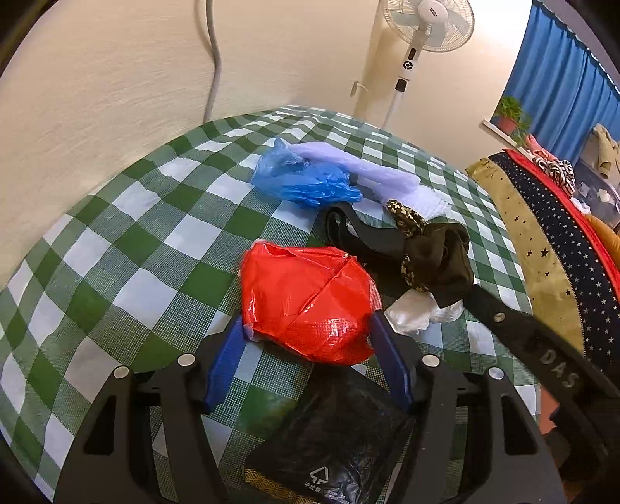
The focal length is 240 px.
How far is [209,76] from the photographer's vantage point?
219mm

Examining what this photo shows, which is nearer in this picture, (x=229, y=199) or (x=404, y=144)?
(x=229, y=199)

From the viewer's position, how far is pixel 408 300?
0.469ft

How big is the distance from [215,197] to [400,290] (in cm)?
16.3

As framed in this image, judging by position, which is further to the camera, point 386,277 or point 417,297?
point 386,277

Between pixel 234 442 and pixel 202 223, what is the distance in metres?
0.144

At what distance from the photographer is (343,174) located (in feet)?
0.647

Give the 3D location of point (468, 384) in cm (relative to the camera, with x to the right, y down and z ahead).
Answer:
(5.6, 4.6, 6.2)

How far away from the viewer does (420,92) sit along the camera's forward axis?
1026mm

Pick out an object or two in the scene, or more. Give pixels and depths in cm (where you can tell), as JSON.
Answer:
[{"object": "dark brown cloth", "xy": [438, 259], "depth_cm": 12.2}, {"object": "black bag", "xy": [333, 438], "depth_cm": 9.2}, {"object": "standing fan", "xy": [422, 27]}, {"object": "table", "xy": [128, 248], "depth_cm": 12.5}, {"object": "red plastic bag", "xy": [305, 302], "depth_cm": 11.2}, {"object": "blue plastic bag", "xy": [305, 182], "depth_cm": 18.1}]

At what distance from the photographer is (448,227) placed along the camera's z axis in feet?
0.426

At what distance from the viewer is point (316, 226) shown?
191 millimetres

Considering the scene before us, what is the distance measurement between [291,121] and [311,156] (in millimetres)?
174

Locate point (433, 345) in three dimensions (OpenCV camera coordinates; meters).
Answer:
(0.089, 0.066, 0.146)

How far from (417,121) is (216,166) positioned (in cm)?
138.9

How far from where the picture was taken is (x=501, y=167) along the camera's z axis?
69.0 cm

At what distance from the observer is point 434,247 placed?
12.6 cm

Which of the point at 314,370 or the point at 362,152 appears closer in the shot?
the point at 314,370
